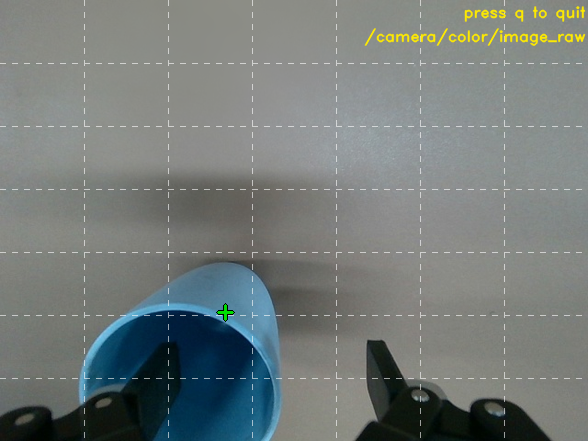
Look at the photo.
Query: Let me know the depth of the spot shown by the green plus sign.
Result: 13.3 centimetres
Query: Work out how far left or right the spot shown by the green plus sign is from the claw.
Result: 1.6 centimetres left
